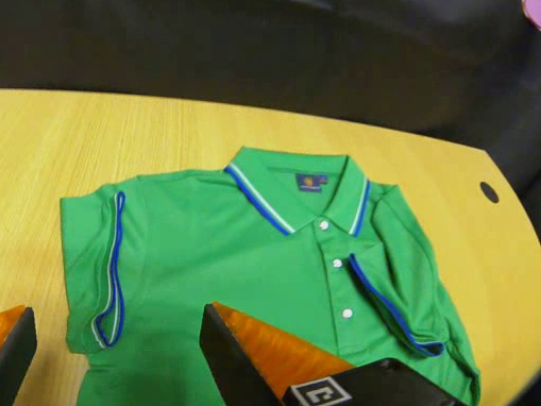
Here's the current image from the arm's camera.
Depth to the shirt located at (234, 268), please.
27.3 centimeters
How much depth separates point (43, 72) from point (339, 114)?
17.1 centimeters
Need to know if point (241, 284) is further from the camera than point (133, 149). (yes/no)
no
What's the camera depth reading for point (286, 58)?
40.7 centimeters
Is point (4, 104) at less than 63 centimeters from the camera? (yes/no)
yes
I want to know how far point (85, 330) is from the camera.
18.9 centimeters
